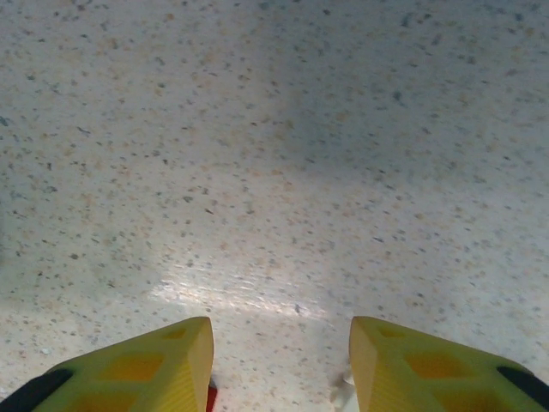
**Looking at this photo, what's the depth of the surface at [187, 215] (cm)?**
That's 16.9 cm.

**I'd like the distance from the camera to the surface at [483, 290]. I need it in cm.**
It's 17.1 cm away.

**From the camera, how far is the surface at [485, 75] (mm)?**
About 149 mm.

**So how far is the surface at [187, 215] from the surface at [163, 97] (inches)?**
About 2.3 in apart.

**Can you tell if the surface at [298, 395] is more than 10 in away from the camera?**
no

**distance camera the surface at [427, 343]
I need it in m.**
I'd say 0.072 m.

